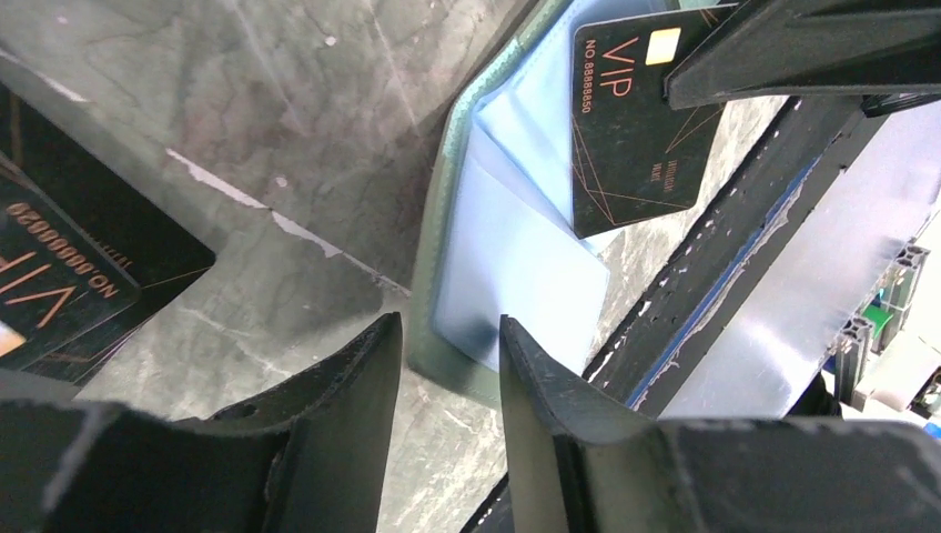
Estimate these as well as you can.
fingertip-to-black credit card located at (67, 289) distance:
0.094 m
